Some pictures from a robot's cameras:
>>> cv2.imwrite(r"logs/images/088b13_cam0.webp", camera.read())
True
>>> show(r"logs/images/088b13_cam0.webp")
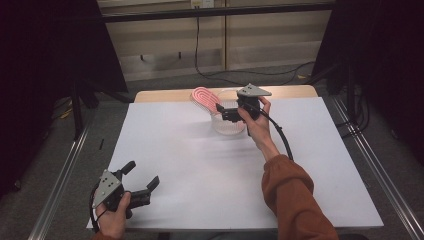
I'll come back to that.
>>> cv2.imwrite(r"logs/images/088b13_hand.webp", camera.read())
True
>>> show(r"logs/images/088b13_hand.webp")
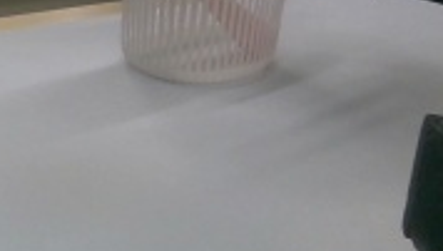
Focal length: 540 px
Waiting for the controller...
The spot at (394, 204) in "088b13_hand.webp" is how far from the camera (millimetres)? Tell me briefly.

About 306 millimetres from the camera.

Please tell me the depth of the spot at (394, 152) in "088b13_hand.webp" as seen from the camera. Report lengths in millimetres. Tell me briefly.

About 357 millimetres.

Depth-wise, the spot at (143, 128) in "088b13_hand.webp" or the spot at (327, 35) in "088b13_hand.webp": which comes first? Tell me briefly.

That would be the spot at (143, 128) in "088b13_hand.webp".

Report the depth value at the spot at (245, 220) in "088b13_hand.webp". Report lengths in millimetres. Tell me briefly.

The camera is 274 millimetres from the spot at (245, 220) in "088b13_hand.webp".

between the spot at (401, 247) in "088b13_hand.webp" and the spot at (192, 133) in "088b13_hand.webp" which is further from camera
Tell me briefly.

That's the spot at (192, 133) in "088b13_hand.webp".

